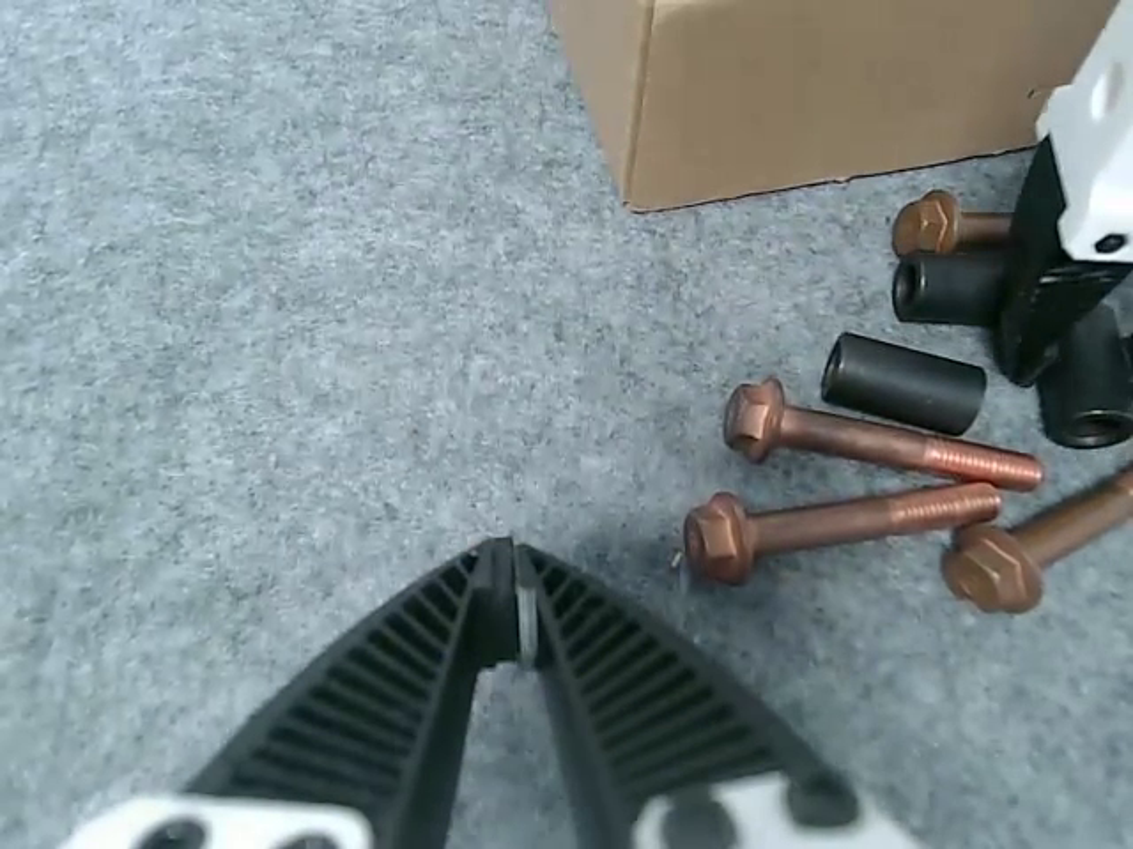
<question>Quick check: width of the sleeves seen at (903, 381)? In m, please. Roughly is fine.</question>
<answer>Best guess: 0.02 metres.</answer>
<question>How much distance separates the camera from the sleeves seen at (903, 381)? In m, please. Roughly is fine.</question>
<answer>I'd say 0.19 metres.</answer>
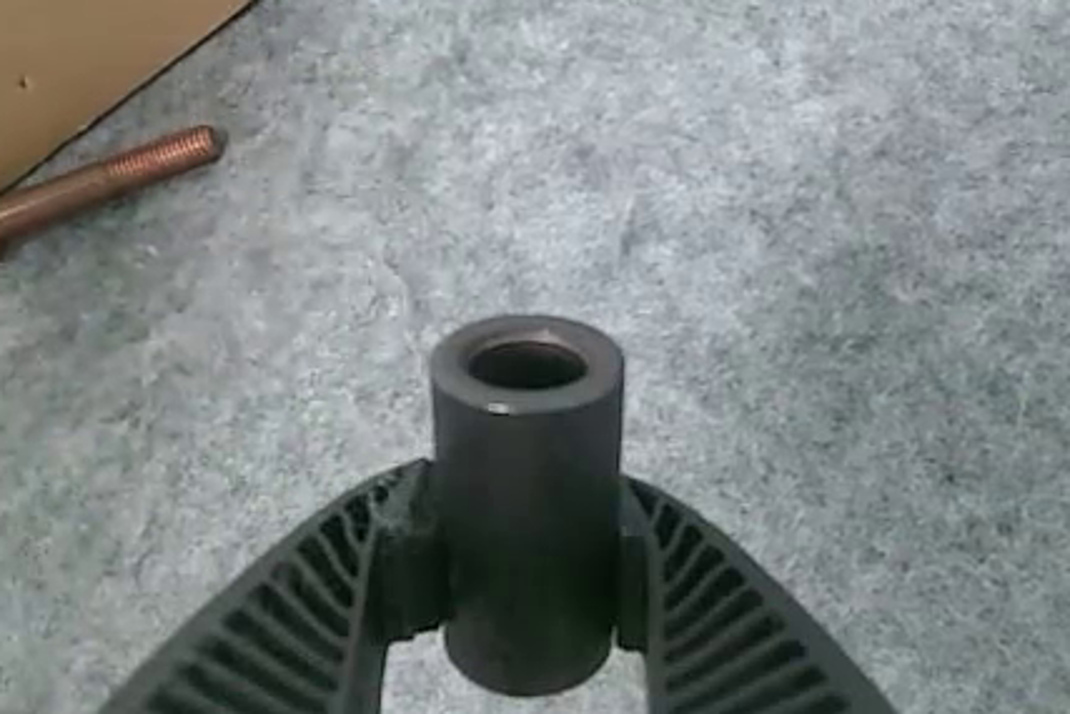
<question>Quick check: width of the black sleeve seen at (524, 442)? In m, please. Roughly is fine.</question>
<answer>Best guess: 0.02 metres.</answer>
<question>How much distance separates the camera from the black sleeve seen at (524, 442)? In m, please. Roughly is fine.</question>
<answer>I'd say 0.11 metres.</answer>
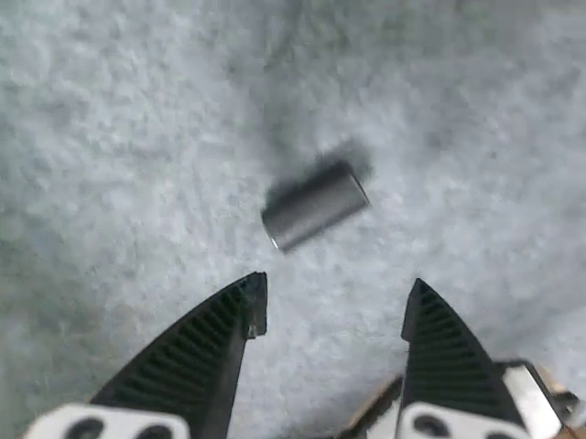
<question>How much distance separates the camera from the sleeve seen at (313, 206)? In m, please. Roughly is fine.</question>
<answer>I'd say 0.13 metres.</answer>
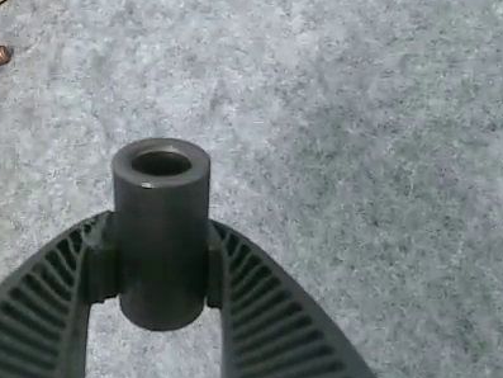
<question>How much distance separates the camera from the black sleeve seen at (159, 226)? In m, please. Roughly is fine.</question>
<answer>I'd say 0.11 metres.</answer>
